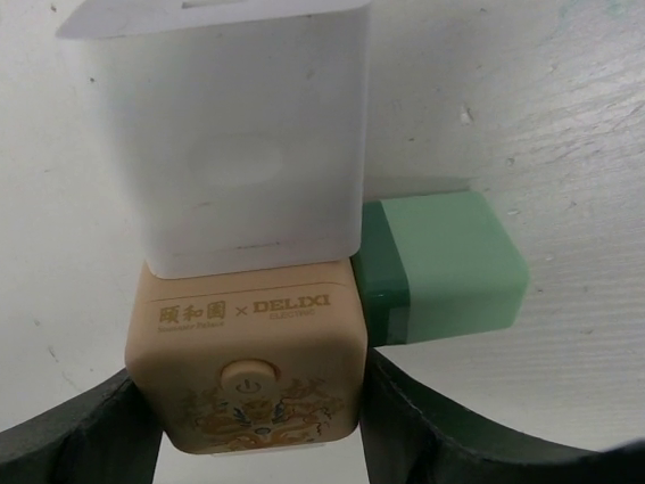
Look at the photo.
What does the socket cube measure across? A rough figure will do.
~5 centimeters.

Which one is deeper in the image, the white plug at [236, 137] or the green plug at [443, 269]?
The green plug.

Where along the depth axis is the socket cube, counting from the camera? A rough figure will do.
~10 centimeters.

